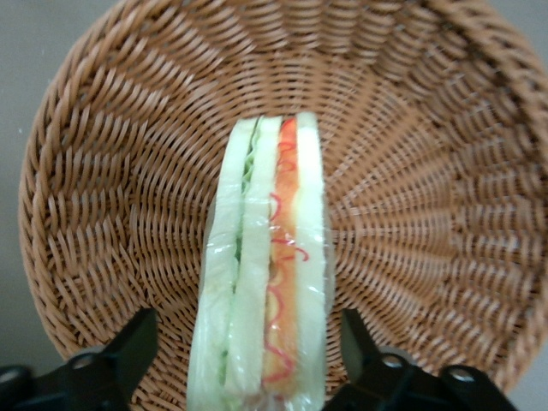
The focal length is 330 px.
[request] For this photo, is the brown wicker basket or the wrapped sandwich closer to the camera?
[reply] The wrapped sandwich.
